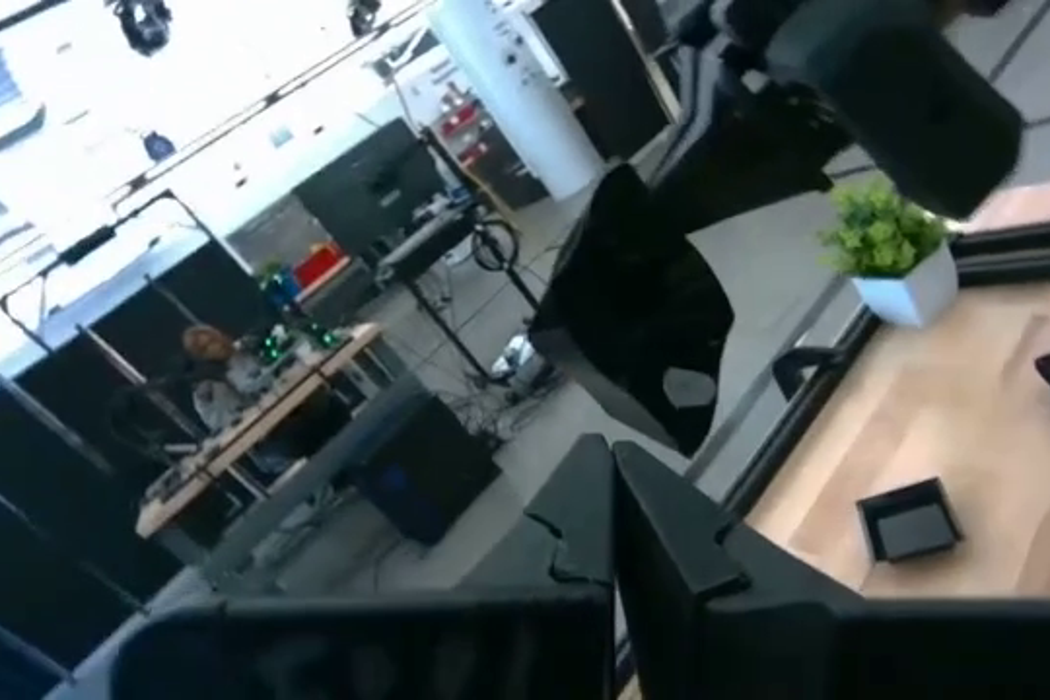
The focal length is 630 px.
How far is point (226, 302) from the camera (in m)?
3.932
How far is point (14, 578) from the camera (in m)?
4.155
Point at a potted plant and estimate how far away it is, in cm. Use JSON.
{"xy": [885, 242], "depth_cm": 58.1}
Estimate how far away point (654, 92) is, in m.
5.205
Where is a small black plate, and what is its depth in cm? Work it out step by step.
Location: (910, 525)
Edge pixels: (867, 535), (950, 510)
Size in pixels = √((950 - 867)² + (535 - 510)²) = 87 px
Actual size ≈ 6.0 cm
Distance = focal length · actual size / size in pixels = 630 · 6.0 / 87 = 43.4 cm
